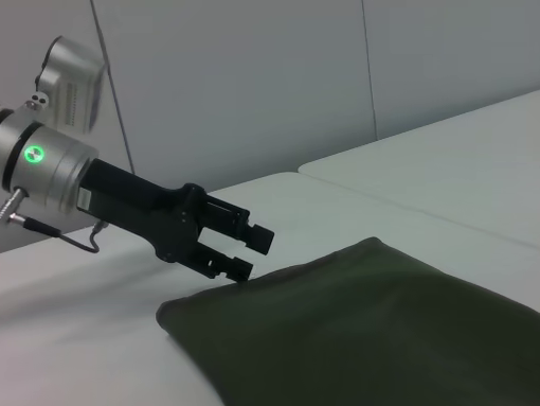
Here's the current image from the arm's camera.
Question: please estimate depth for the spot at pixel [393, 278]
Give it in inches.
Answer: I'd say 20.6 in.

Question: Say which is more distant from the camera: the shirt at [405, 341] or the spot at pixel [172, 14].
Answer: My answer is the spot at pixel [172, 14].

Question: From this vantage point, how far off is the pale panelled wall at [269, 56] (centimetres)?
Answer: Depth: 91.1 cm.

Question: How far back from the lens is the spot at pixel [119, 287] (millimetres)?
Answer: Depth: 601 mm.

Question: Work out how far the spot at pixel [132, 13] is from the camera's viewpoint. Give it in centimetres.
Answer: About 81.9 cm.

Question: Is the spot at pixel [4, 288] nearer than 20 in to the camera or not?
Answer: no

